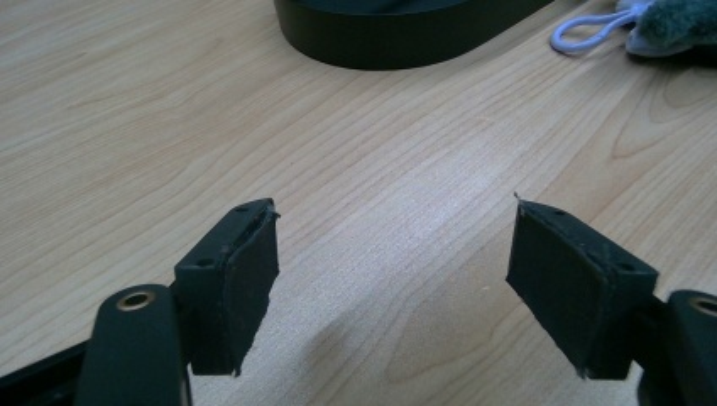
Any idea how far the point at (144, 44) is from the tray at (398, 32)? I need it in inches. 6.9 in
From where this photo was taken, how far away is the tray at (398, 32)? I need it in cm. 18.6 cm
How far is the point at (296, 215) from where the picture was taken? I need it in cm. 15.0 cm
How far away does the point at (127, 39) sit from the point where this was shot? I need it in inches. 9.8 in
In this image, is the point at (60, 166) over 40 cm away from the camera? no
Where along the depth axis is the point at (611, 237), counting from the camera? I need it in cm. 13.2 cm
